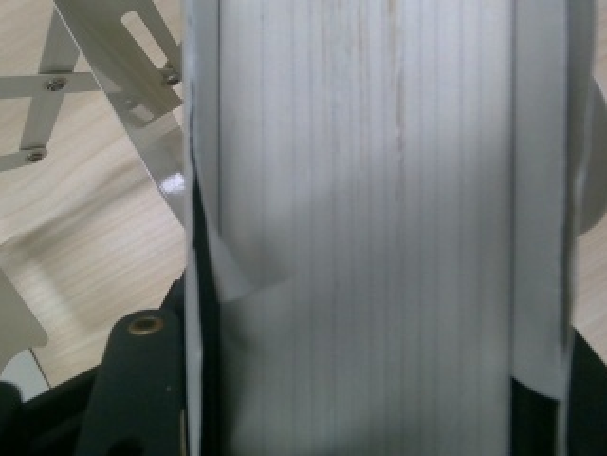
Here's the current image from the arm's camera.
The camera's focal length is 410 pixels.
point [128, 187] minus point [162, 92] depth: 4.6cm
camera distance difference point [76, 166] vs point [48, 124]: 7.2cm
estimated depth of point [363, 137]: 6.4cm
point [88, 329] or point [598, 377] in front: point [598, 377]
